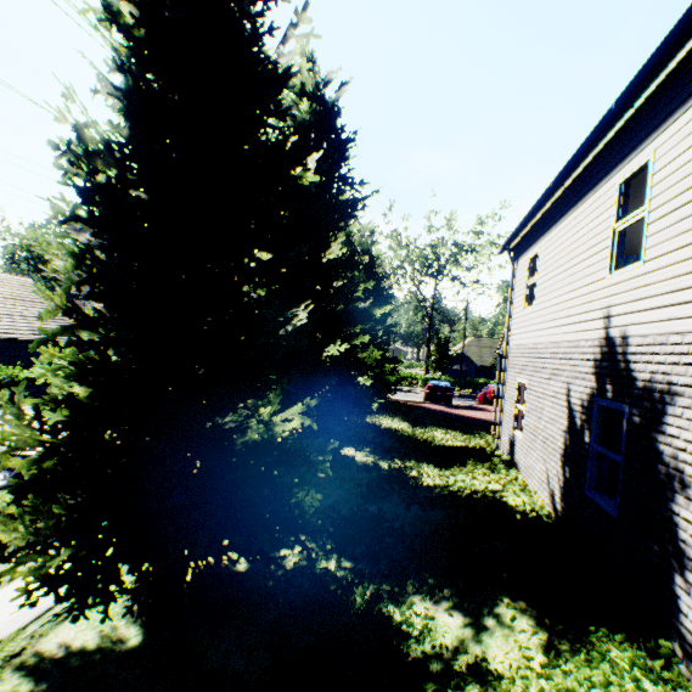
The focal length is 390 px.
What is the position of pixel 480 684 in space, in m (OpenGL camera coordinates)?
(1.45, -3.63, -3.99)

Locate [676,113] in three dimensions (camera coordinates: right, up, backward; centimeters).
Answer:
(412, 287, -477)

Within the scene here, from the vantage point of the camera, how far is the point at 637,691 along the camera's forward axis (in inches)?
133

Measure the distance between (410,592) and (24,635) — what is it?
18.2 ft

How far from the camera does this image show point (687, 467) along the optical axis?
12.9ft

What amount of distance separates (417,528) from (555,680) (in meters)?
4.10

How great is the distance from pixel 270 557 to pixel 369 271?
18.1m

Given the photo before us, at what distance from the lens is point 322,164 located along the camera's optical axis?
38.7 ft

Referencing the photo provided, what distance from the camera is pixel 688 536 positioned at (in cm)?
381

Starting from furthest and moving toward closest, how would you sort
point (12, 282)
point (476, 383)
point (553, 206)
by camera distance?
point (476, 383) → point (12, 282) → point (553, 206)

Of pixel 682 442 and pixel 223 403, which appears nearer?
pixel 682 442

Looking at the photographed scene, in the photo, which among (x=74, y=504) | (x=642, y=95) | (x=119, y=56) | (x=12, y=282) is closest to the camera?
(x=642, y=95)

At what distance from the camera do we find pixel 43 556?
5.06 metres

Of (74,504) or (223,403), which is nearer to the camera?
(223,403)

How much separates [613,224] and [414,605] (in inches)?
259

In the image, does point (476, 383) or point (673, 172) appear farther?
point (476, 383)

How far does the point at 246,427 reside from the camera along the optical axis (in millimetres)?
7086

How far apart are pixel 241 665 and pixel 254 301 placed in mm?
4767

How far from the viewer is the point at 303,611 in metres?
5.57

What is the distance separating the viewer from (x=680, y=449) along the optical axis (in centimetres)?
408

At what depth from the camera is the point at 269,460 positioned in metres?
5.78

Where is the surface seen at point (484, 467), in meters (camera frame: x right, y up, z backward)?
(3.66, -3.22, -9.99)

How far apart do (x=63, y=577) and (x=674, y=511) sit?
723 cm
